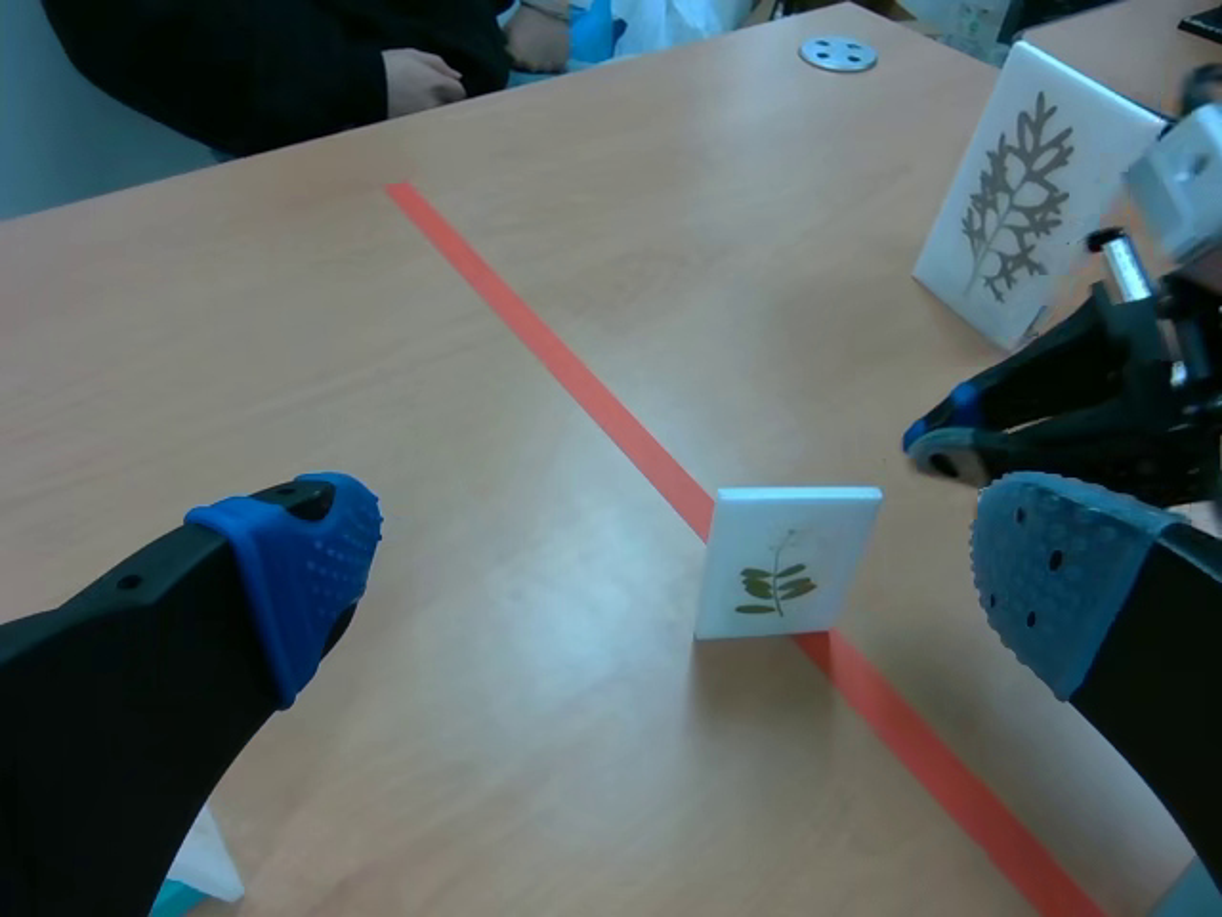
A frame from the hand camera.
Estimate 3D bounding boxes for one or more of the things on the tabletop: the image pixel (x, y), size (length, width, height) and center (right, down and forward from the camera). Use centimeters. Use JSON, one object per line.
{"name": "white tile", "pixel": [781, 560], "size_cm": [6.0, 2.2, 8.4], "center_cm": [6.7, 4.5, 29.7]}

